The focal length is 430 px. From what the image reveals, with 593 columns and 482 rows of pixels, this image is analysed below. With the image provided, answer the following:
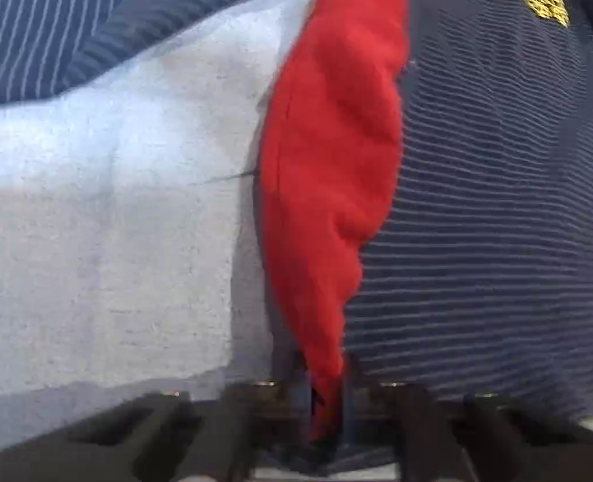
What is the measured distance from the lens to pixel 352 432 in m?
0.096

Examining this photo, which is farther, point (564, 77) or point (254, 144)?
point (564, 77)

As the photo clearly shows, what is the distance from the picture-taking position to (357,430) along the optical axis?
0.313 feet

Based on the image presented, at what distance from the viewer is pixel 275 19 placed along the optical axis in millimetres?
200

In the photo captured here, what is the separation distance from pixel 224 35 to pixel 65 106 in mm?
81

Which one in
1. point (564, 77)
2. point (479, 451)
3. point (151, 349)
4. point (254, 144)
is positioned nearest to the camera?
point (479, 451)

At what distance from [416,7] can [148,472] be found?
0.845ft

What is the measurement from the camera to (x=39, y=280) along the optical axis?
0.130 m

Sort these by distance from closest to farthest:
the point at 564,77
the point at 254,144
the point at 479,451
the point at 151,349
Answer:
the point at 479,451 < the point at 151,349 < the point at 254,144 < the point at 564,77

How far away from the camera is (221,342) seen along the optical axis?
0.486ft

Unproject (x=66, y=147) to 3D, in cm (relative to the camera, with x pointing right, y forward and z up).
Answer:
(-8.8, 14.6, 3.6)

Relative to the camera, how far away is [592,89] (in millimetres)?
289

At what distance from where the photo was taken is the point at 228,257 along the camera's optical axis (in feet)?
0.519

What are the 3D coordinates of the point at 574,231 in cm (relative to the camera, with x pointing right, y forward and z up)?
(16.2, 21.6, 0.8)

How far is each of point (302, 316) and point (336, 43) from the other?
0.120m

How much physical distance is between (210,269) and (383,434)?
3.45 inches

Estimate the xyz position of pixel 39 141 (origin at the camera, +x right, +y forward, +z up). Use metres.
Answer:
(-0.099, 0.142, 0.039)

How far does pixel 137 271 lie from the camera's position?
0.144 meters

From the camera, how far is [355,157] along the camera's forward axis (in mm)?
171

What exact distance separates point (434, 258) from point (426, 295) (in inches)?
0.67

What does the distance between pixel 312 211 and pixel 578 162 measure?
20.3 cm
